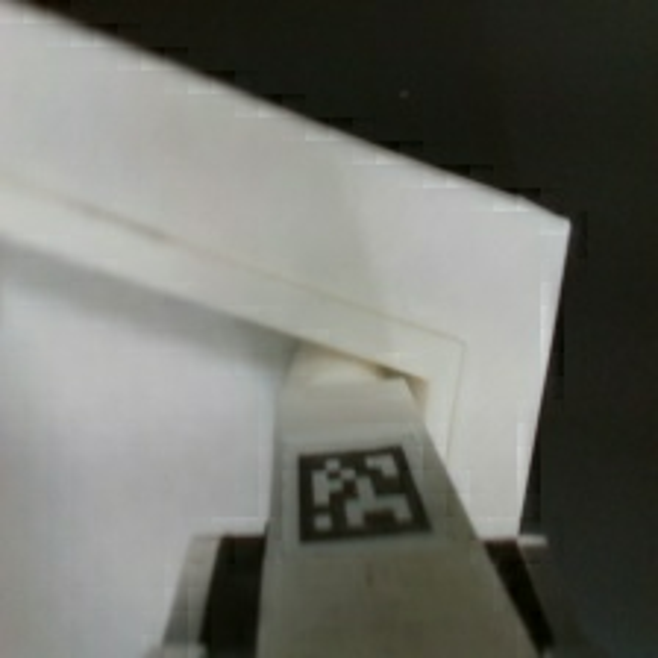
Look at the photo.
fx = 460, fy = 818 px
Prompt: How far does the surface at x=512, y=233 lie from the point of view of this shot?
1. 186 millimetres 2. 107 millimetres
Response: 2.

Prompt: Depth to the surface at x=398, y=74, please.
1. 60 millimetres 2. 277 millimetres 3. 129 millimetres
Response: 3.

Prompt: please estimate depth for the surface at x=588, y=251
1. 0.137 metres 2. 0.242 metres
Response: 1.

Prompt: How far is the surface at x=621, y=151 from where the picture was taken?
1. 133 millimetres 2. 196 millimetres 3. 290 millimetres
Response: 1.

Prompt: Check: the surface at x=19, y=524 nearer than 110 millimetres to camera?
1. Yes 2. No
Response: 2.

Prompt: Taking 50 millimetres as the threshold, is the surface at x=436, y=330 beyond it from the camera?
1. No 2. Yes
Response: 2.

